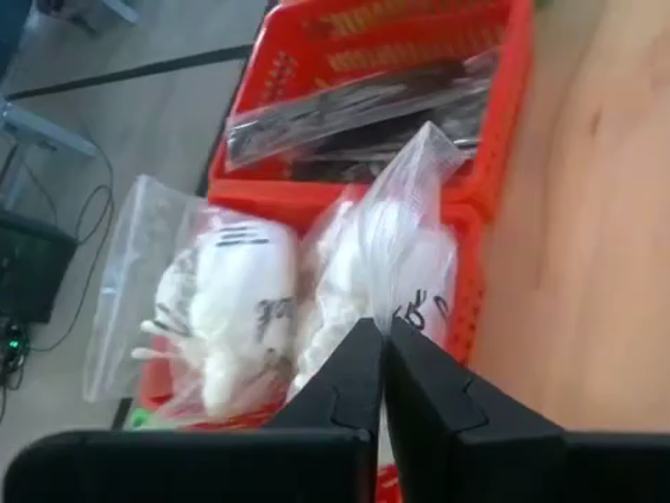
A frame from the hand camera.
the depth at point [440, 77]? [inches] About 8.4 inches
the depth at point [455, 113]? [inches] About 7.7 inches
the depth at point [600, 60]? [inches] About 7.6 inches
the depth at point [443, 218]? [inches] About 6.0 inches
the depth at point [314, 147]? [inches] About 8.7 inches
the depth at point [235, 139]? [inches] About 9.1 inches
What's the camera depth reading for point [515, 271]? [inches] About 7.4 inches
